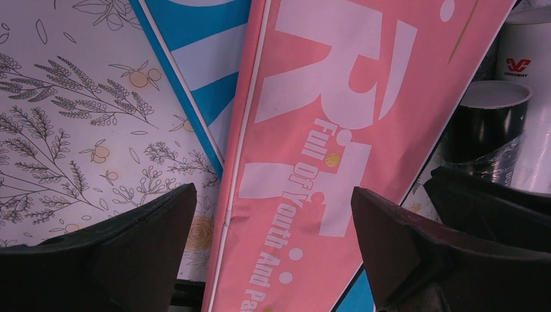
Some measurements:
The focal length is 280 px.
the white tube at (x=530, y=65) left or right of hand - right
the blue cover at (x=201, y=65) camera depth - 0.18 meters
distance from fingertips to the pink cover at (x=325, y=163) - 0.08 meters
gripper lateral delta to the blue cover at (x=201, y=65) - 0.05 meters to the left
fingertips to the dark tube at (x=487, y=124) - 0.22 meters
